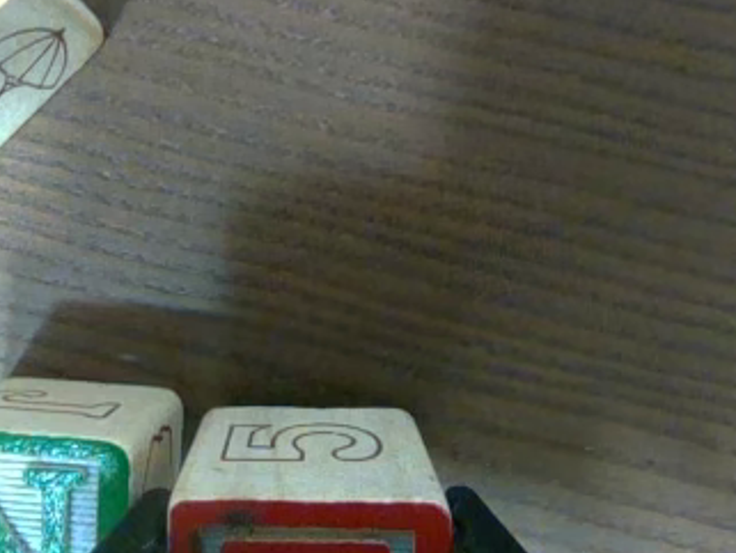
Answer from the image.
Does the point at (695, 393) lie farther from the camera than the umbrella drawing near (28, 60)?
yep
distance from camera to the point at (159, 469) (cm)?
9.8 cm
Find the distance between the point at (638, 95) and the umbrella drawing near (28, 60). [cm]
8.8 cm
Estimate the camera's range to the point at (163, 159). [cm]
11.2 cm
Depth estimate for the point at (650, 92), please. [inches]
4.5 in
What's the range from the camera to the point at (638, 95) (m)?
0.115 m
